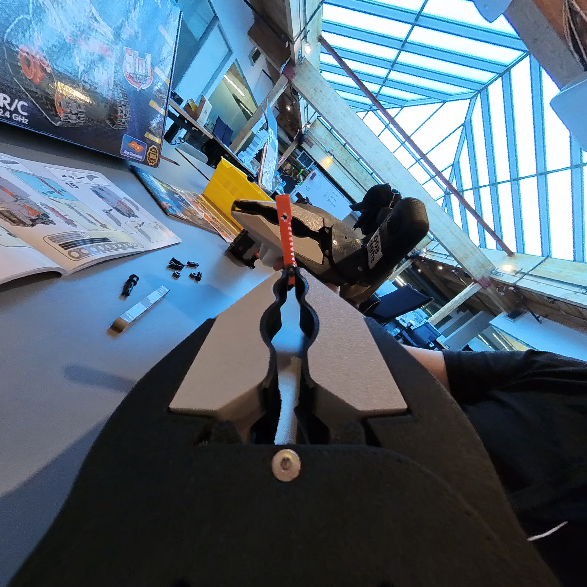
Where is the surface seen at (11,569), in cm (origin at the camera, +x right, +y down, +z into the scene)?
(-9.0, 8.8, 7.8)

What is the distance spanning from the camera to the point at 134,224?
0.924 ft

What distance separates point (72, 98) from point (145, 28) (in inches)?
5.88

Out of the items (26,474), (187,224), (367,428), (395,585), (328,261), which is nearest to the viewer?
(395,585)

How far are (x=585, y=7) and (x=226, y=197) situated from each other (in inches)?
112.66

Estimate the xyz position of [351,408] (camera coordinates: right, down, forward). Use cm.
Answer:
(1.5, 3.0, 6.4)

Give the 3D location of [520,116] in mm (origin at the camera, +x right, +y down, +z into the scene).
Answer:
(4395, -3430, 4768)

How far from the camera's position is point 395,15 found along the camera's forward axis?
15.496 feet

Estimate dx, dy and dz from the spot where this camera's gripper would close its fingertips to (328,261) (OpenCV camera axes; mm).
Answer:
(38, -20, 114)

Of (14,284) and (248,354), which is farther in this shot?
(14,284)

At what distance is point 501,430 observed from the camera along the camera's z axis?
0.300 meters

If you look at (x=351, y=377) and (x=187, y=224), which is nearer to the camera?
(x=351, y=377)

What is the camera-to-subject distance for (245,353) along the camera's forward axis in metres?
0.080

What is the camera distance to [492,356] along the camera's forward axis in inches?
16.14

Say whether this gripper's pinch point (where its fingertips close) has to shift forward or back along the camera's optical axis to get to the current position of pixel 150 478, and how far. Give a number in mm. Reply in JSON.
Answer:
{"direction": "back", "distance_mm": 104}

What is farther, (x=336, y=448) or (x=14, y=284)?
(x=14, y=284)

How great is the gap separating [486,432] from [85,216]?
1.635 ft

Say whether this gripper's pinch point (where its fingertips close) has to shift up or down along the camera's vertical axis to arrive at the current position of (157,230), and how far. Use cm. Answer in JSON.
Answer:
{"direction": "up", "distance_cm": 6.6}

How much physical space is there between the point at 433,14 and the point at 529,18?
166.22 inches

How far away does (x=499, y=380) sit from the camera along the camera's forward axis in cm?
38.0

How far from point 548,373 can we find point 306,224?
39.2 cm

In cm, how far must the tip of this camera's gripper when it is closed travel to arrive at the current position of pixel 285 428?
14.8

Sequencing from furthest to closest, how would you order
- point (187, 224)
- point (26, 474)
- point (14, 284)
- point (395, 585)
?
point (187, 224), point (14, 284), point (26, 474), point (395, 585)

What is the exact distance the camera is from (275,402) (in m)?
0.229

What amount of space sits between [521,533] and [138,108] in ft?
1.614

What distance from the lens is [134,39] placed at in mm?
300

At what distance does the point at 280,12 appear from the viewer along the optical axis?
15.761 ft
